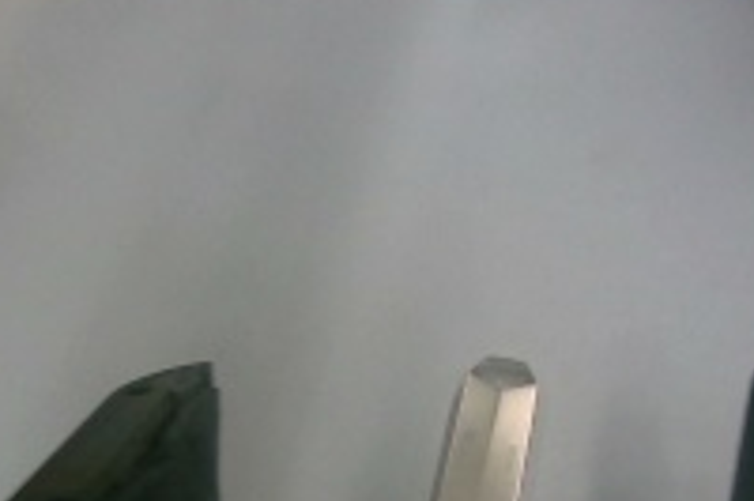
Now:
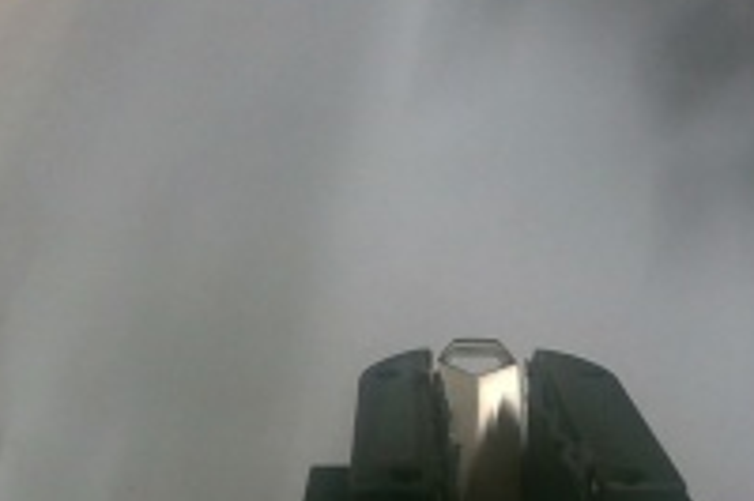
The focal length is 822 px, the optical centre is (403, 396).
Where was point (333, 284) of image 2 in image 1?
[367, 225]
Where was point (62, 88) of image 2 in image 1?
[59, 6]
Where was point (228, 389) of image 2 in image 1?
[226, 348]
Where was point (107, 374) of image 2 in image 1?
[77, 326]
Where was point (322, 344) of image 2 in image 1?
[349, 296]
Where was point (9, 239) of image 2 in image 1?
out of view
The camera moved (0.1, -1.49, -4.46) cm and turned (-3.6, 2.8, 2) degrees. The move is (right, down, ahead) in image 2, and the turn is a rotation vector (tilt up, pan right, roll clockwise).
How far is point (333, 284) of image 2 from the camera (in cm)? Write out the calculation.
In image 1: (367, 225)
Lens distortion: small
Corrected for the turn = (367, 225) rotated by (3.6, -2.8, -2) degrees = (319, 172)
Shift in y = 172 − 284 = -112 px
Pixels from centre = 172 − 396 = -224 px
Depth = (focal length × move down − pixels from centre × move ahead) / shift = (822 × (-1.49) − (-224) × (-4.46)) / (-112) = (-1224.78 − 999.04) / (-112) = -2223.82 / (-112) = 19.9 cm
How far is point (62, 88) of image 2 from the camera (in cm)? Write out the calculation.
In image 1: (59, 6)
Lens distortion: small
Corrected for the turn = (59, 6) rotated by (3.6, -2.8, -2) degrees = (-17, -55)
Shift in y = -55 − 88 = -143 px
Pixels from centre = -55 − 396 = -451 px
Depth = (focal length × move down − pixels from centre × move ahead) / shift = (822 × (-1.49) − (-451) × (-4.46)) / (-143) = (-1224.78 − 2011.46) / (-143) = -3236.24 / (-143) = 22.6 cm
